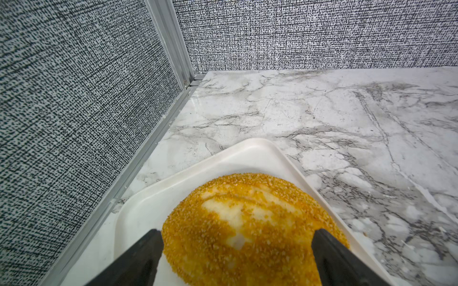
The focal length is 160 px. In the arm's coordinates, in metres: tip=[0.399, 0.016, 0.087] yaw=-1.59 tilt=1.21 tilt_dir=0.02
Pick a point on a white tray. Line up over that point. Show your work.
White tray: pixel (255, 156)
Going straight down, the gripper lands at: (238, 248)
Offset right in the image ≈ 0.022 m
Offset up in the image ≈ 0.116 m
Image right, in the arm's axes = (cos(yaw), sin(yaw)) = (cos(-1.59), sin(-1.59)) = (-0.019, -1.000)
Image up, in the arm's axes = (-sin(yaw), cos(yaw)) = (1.000, -0.019)
Move = offset right × image right + offset up × image up = 0.022 × (-0.019, -1.000) + 0.116 × (1.000, -0.019) = (0.116, -0.024) m
Goal = tip + move = (0.399, 0.016) + (0.116, -0.024) = (0.515, -0.008) m
Length of the move = √(0.116² + (-0.024)²) = 0.118 m
Already lined up (within 0.02 m)? 0.118 ≥ 0.02, so no
